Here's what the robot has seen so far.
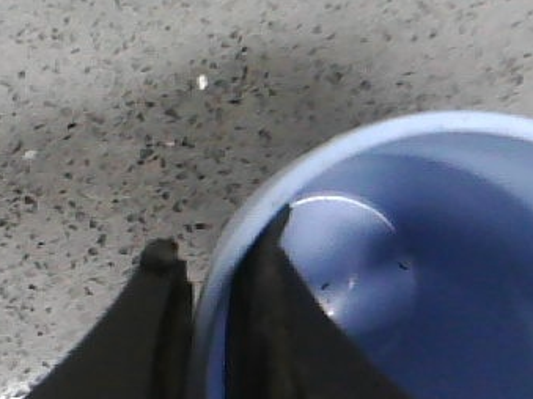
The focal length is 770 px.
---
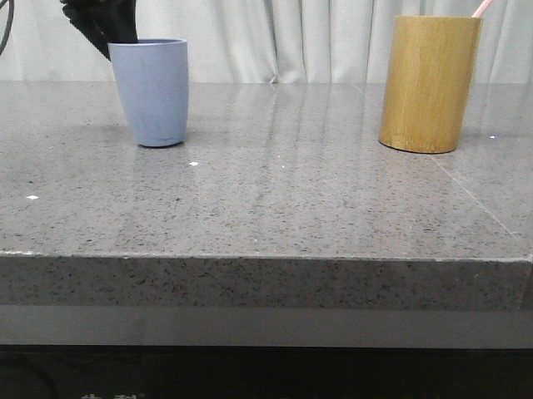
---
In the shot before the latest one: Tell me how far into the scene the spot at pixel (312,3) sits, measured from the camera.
21.5 cm
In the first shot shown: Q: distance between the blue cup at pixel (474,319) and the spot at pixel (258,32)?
9.5 cm
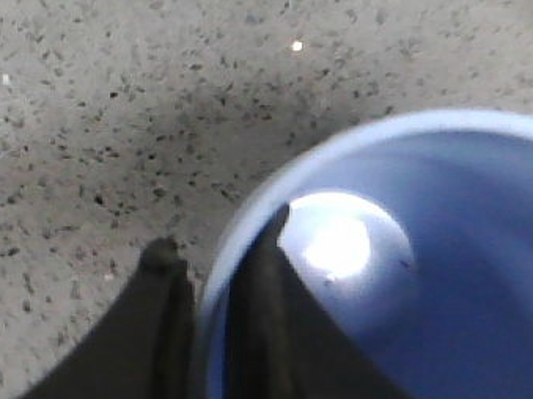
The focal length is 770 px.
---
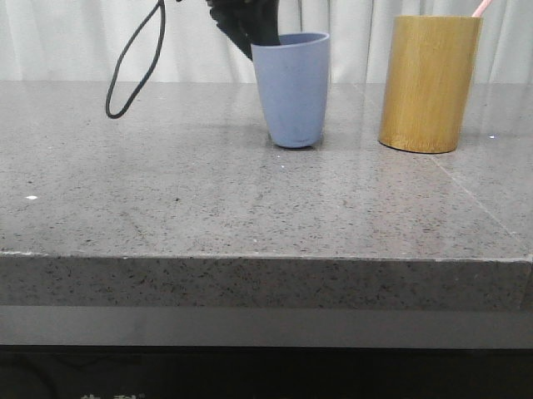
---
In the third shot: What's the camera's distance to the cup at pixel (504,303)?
16.2 cm
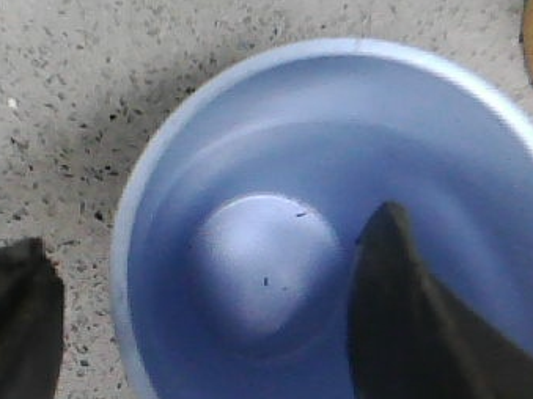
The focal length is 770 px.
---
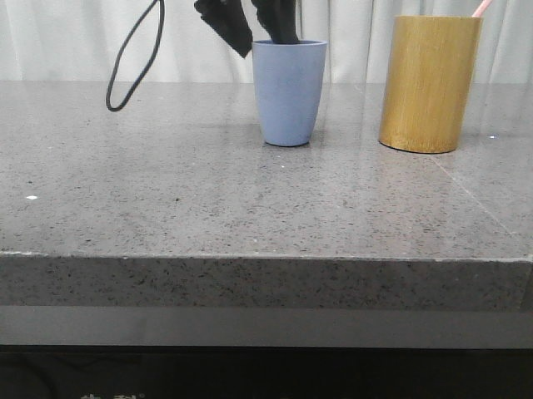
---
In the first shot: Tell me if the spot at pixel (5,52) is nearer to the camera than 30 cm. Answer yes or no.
yes
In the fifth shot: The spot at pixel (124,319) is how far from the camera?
11.9 cm
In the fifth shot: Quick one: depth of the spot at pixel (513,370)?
8.6 cm
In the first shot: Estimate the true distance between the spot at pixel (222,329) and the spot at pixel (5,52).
12.6 cm
